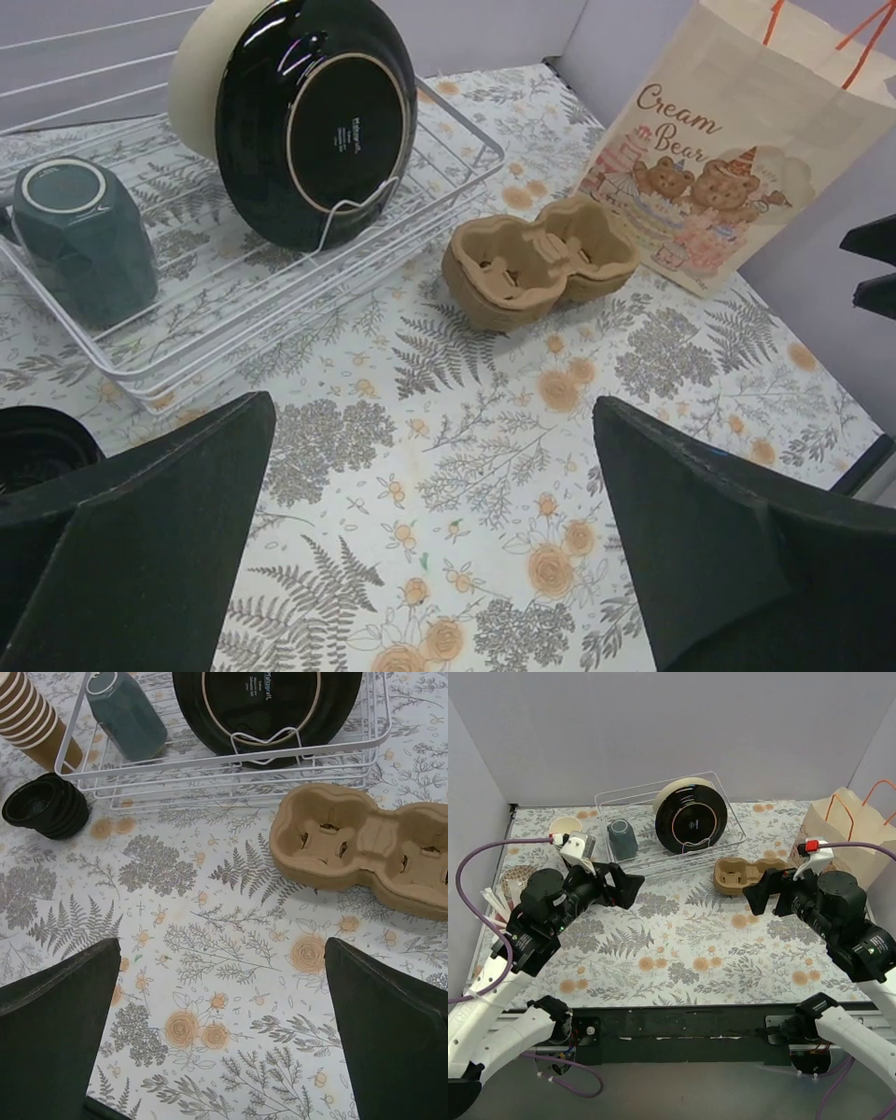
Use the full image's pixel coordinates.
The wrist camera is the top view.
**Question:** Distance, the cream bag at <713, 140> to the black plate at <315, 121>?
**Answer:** Roughly 382 millimeters.

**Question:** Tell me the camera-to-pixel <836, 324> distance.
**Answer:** Roughly 694 millimeters.

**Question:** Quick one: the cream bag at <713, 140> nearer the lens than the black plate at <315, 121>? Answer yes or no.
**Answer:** No.

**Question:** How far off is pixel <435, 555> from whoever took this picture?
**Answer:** Roughly 433 millimeters.

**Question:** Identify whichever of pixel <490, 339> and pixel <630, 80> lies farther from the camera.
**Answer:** Pixel <630, 80>.

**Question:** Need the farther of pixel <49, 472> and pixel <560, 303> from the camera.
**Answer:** Pixel <560, 303>.

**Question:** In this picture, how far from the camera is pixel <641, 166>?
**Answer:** Roughly 589 millimeters.

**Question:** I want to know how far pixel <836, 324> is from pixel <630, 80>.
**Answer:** Roughly 445 millimeters.

